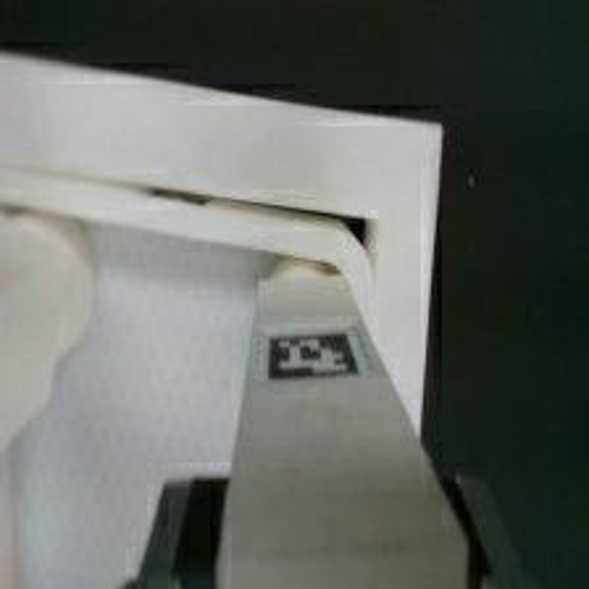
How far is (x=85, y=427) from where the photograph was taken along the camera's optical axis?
0.182 meters

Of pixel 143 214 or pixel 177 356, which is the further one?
pixel 177 356

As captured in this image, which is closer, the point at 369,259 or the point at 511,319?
the point at 369,259

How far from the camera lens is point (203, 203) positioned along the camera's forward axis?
0.498 feet

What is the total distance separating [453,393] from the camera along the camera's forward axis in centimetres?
18.5

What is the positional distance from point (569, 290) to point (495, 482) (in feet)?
0.187

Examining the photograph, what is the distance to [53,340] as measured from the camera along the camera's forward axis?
5.87 inches

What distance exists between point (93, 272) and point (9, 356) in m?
0.050

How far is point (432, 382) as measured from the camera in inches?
7.25

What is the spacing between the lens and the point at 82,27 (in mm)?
167

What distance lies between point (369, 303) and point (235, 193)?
5.4 centimetres

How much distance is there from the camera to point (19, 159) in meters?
0.152

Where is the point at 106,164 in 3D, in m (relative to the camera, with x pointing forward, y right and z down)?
(0.150, -0.069, -0.025)

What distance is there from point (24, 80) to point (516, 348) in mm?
204

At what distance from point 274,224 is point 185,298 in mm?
50

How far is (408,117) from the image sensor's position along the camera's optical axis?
0.172 m

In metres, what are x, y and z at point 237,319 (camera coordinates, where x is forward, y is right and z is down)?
(0.179, -0.026, 0.007)

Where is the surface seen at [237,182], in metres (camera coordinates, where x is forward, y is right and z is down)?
(0.150, -0.022, -0.022)

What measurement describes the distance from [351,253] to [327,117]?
0.095ft

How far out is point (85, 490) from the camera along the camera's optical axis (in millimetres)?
185

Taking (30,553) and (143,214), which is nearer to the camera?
(143,214)
